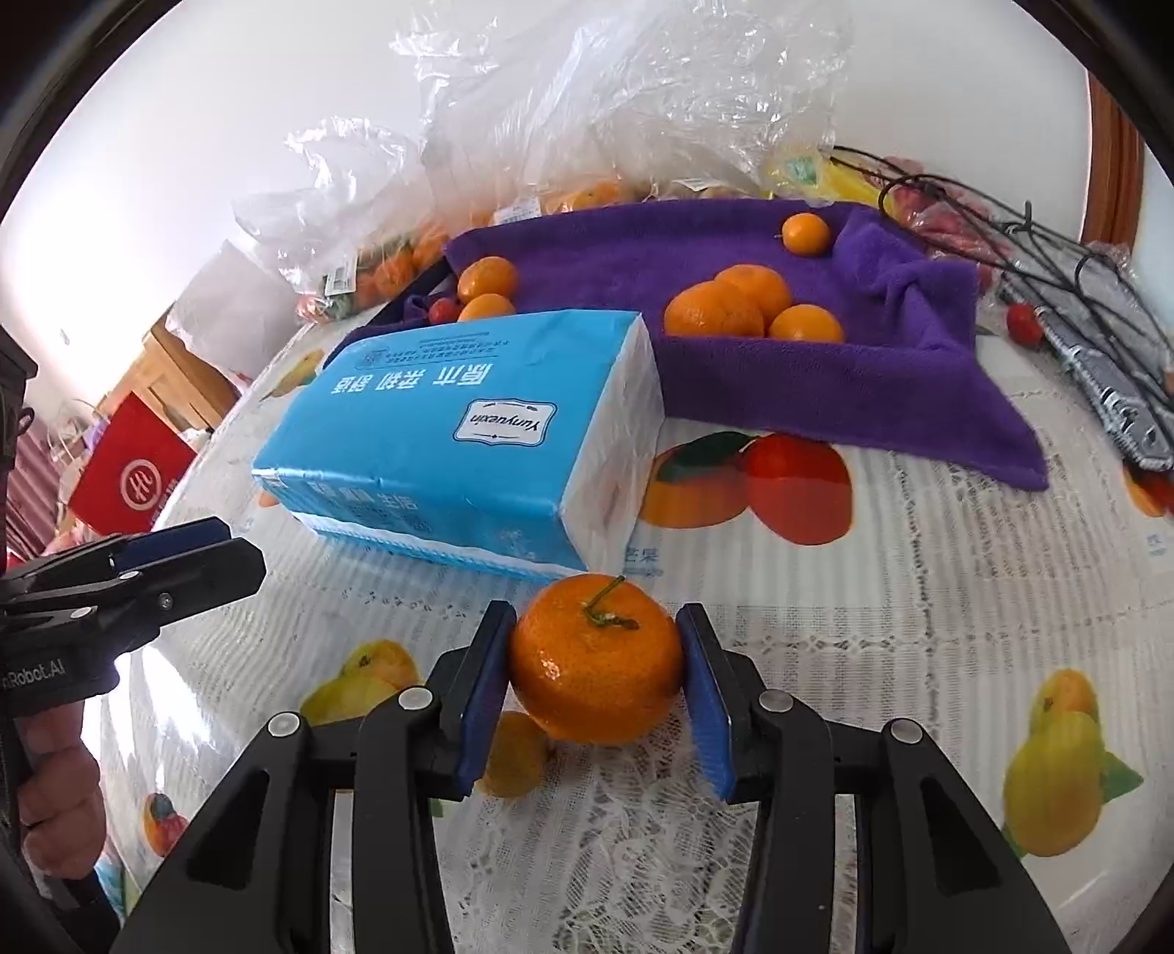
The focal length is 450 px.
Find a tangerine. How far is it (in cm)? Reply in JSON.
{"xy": [595, 659], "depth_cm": 9.3}
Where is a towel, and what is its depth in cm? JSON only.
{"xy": [808, 353], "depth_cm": 14.5}
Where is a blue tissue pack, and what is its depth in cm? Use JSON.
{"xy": [478, 434], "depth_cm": 11.8}
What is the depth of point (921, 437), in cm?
14.1
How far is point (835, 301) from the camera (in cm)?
21.4
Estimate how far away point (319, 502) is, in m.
0.151
